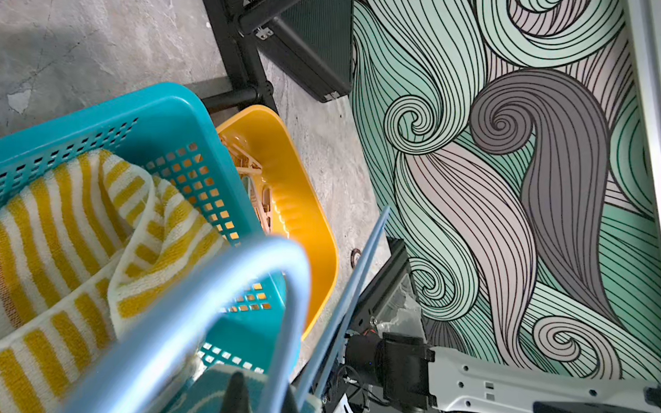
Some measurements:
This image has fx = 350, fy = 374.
Input: Range to the orange tub located at x=305, y=216? No need to be exact.
Output: ~484 millimeters.
Input: Could you check which is nearer to the camera, the teal basket located at x=87, y=123 or the clothespins located at x=249, y=166?
Output: The teal basket.
Input: From the camera, how far is the striped towel located at x=65, y=244? No need to be exact.
Output: ~216 millimeters.
Input: For this image, is the camera closer to the point at x=146, y=269 or not, when compared with the point at x=465, y=324?
Output: Yes.
Input: How much distance separates the camera from the point at x=36, y=9? No need to be exact.
Output: ~254 millimeters.
